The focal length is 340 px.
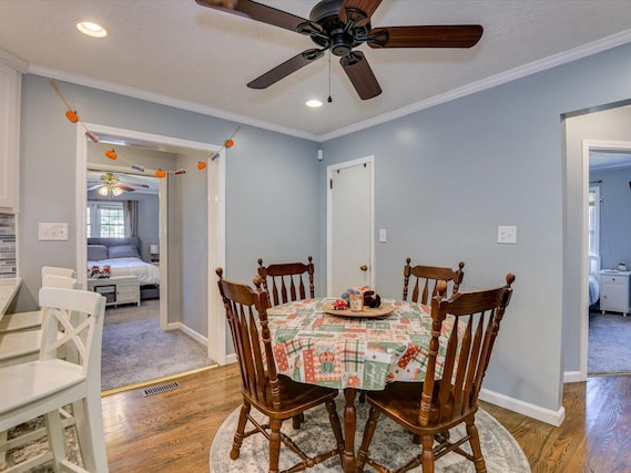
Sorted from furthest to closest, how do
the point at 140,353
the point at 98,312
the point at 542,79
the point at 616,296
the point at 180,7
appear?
the point at 616,296, the point at 140,353, the point at 542,79, the point at 180,7, the point at 98,312

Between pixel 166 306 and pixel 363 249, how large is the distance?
8.75ft

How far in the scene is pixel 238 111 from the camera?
125 inches

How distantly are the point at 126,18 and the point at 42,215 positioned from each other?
1.50 metres

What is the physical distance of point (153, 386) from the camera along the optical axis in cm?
280

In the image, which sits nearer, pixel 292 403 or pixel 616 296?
pixel 292 403

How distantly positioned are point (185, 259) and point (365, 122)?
8.87ft

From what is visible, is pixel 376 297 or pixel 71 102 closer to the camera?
pixel 376 297

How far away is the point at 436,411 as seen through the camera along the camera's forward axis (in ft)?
4.64

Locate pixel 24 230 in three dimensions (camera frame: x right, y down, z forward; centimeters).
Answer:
(-198, -4, 239)

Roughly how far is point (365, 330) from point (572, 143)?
2590mm

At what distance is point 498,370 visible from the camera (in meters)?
2.43

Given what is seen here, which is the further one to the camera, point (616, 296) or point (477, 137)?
point (616, 296)

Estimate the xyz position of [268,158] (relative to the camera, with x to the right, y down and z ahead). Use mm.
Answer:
(-479, -813, 3540)

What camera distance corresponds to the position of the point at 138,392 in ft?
8.83

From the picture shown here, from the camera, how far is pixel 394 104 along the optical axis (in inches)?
115

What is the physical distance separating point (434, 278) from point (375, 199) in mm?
1099

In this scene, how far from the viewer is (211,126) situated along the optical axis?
10.4ft

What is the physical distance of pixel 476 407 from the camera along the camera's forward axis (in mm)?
1557

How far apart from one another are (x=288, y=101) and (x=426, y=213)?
5.02ft

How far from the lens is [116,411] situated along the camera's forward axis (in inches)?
94.9

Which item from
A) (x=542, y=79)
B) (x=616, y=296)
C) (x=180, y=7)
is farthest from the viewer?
(x=616, y=296)

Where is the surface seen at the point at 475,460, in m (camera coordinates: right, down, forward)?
(0.78, 1.09, 1.59)
